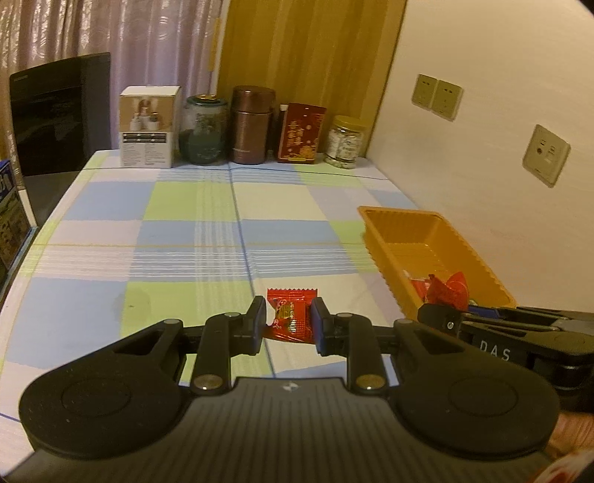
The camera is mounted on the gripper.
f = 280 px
(1) What is the direct line distance between the spot at x=280, y=299 and the spot at x=418, y=98? Measure in centimeters. Tell me briefly.
Solution: 71.8 centimeters
(2) Distance, the spot at x=316, y=199 to the spot at x=472, y=370? Measure in centimeters. Tell me briefly.
Solution: Straight line: 56.7 centimeters.
(3) Out of the spot at x=316, y=199 and the spot at x=372, y=314, which one is the farther away? Answer in a sentence.
Solution: My answer is the spot at x=316, y=199.
(4) From the camera, how far is the spot at x=353, y=129? Measure in centimeters. Answer in a sentence.
Solution: I'd say 72.2 centimeters.
(5) Is the spot at x=472, y=370 nearer the camera than the spot at x=418, y=98, or is it the reverse? Answer in a sentence.
Solution: The spot at x=472, y=370 is nearer the lens.
(6) how far away is the spot at x=280, y=299 from the camera in this shot
Measure in centimeters. Answer in a sentence.
Solution: Its depth is about 16.6 centimeters.
(7) What's the distance to the spot at x=87, y=99 from the camera position? Measure in centimeters. Answer in a sentence.
Solution: I'd say 59.2 centimeters.
